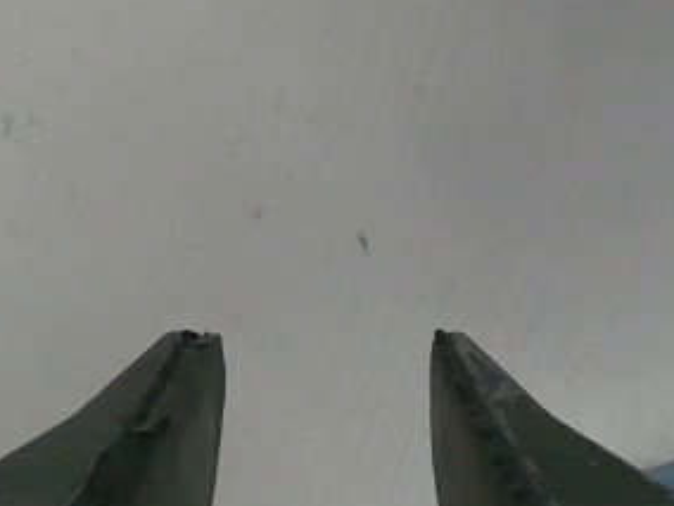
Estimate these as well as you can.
Question: In this picture, how far from the camera is the point at (155,485) (cm)? Answer in JSON.
Answer: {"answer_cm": 10.0}

Question: Any idea how far the point at (183,236) is from the point at (155,485) (cm)? Answer in JSON.
Answer: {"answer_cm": 23.4}

Question: Pick the farther one: the point at (366,348) or the point at (618,5). Answer in JSON.
Answer: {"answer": "point at (366,348)"}

Question: Which one is closer to the lens, the point at (183,236) or the point at (518,212), in this image? Answer in JSON.
Answer: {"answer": "point at (518,212)"}

Question: Please tell me the depth of the point at (145,274) as seen from the camera. In cm, please. Answer in JSON.
Answer: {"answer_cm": 34.0}

Question: How far does the camera sit from the point at (195,93) (cm)? Answer in JSON.
Answer: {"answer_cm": 31.9}

